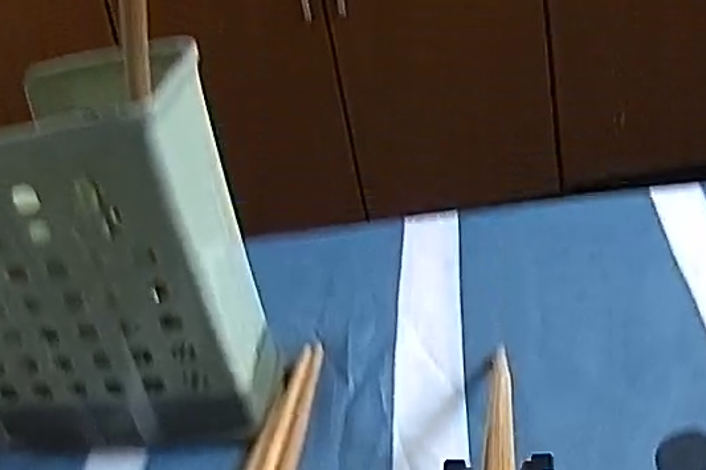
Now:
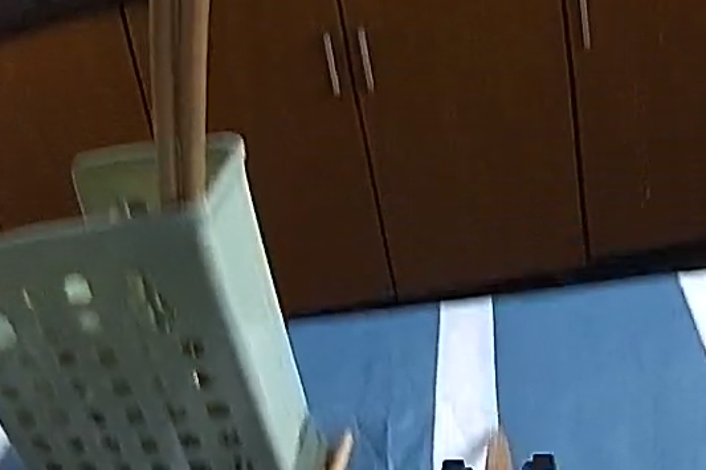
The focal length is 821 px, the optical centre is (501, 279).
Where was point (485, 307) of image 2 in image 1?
[451, 221]
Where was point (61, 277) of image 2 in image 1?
[9, 187]
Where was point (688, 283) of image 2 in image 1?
[659, 198]
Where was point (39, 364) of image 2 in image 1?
out of view
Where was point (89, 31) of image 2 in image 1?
out of view
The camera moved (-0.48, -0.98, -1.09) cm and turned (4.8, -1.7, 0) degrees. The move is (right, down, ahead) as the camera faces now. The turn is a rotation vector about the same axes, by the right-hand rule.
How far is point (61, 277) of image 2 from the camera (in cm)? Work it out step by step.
In image 1: (9, 187)
Lens distortion: too large to triangulate
Depth by eye ≈ 24.8 cm
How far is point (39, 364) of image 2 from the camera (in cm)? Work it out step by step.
In image 1: out of view, so can't triangulate
Depth by eye ≈ 27.0 cm
